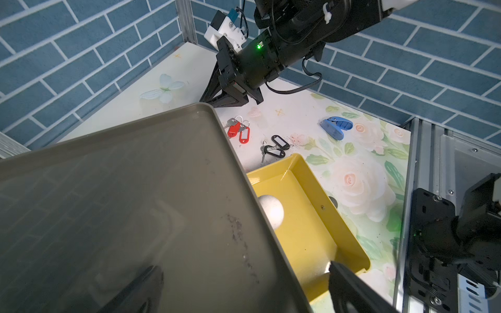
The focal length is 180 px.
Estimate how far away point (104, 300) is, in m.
0.10
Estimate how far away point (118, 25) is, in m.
0.42
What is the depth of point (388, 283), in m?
0.29
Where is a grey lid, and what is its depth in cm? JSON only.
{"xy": [138, 196], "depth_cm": 12.2}
